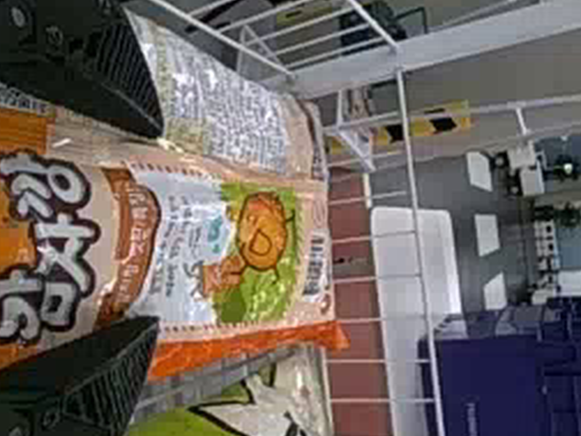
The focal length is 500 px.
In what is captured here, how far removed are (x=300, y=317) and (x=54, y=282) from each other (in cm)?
16.4

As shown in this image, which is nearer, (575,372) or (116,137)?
(116,137)

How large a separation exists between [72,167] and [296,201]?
0.133 meters

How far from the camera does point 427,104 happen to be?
6.598 feet

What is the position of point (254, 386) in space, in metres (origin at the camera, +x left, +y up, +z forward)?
(0.019, -0.092, 0.276)

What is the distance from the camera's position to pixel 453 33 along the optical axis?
0.299 meters

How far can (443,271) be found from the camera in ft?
3.808

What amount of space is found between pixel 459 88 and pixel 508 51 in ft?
0.722

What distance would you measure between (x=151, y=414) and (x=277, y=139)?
14.4cm

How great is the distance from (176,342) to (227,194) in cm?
6.5

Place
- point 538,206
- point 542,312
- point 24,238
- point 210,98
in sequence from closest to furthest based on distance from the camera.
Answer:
point 24,238, point 210,98, point 542,312, point 538,206

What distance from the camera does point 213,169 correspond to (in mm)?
218

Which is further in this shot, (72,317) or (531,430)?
(531,430)

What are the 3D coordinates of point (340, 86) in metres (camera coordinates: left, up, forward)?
(-0.035, 0.091, 0.346)

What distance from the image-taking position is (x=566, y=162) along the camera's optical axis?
8.146m

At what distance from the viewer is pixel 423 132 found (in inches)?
72.96

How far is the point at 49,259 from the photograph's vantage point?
0.158m

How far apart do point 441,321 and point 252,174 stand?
0.969 m

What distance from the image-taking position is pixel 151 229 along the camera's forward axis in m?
0.185

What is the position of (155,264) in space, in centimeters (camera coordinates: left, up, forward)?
(4.9, -1.7, 19.1)

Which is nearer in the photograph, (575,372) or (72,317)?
(72,317)

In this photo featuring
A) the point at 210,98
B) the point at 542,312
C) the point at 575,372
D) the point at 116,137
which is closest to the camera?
the point at 116,137

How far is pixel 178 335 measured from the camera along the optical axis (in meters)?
0.212
